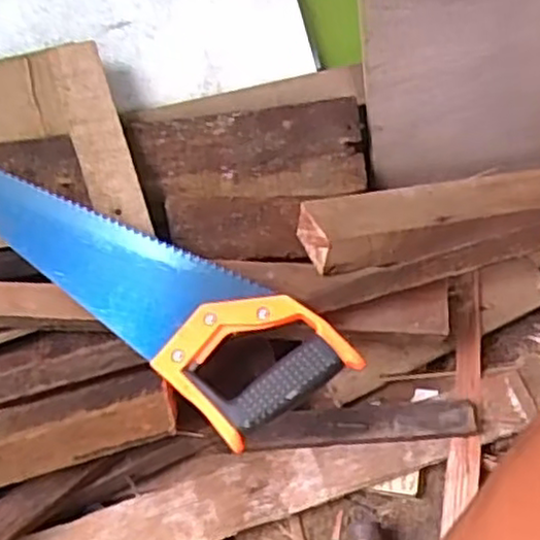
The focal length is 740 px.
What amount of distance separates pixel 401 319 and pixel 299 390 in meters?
0.131

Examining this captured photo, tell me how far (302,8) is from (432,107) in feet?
0.599

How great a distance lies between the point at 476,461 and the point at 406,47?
41.5 cm

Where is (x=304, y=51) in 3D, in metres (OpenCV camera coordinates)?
(0.037, -0.234, 0.777)

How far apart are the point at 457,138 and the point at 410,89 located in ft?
0.292

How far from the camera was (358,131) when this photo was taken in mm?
771

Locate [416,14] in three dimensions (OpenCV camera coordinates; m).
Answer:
(0.151, -0.262, 0.739)

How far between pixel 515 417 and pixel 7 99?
22.34 inches

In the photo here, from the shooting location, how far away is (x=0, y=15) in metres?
0.723

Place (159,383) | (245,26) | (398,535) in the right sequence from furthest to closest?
(245,26), (398,535), (159,383)

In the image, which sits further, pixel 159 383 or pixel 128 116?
pixel 128 116

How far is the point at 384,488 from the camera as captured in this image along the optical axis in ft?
2.275

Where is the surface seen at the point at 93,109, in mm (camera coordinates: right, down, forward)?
(-165, -150, 692)

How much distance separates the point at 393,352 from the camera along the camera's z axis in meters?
0.732

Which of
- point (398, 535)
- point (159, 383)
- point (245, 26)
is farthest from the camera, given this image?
point (245, 26)

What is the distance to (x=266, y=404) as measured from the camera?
57.2 cm

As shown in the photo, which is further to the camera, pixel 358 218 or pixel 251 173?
pixel 251 173

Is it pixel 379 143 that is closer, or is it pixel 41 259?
pixel 41 259

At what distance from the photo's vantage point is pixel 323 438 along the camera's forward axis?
68.0 cm

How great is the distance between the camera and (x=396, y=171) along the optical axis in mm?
820

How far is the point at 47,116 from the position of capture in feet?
2.335

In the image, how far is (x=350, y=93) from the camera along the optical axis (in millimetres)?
768

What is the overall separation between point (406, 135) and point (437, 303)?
0.749ft
